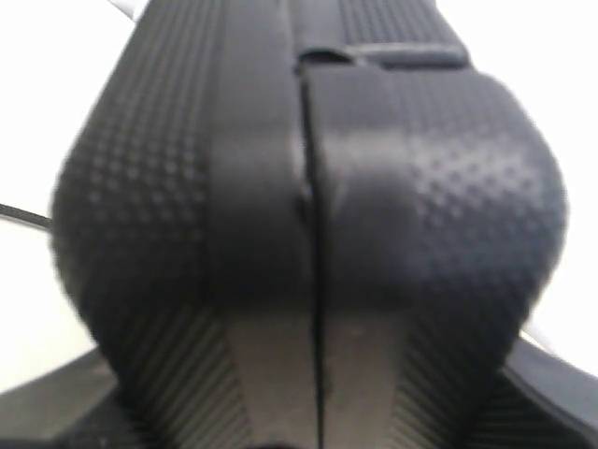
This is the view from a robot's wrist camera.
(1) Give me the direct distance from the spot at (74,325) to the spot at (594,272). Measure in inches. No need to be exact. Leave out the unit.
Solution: 14
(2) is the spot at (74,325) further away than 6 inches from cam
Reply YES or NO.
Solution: YES.
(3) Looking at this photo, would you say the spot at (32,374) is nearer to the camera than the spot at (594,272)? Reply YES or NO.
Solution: YES.
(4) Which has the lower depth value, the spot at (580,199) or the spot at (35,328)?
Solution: spot at (35,328)
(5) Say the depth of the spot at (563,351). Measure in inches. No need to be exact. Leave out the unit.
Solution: 15
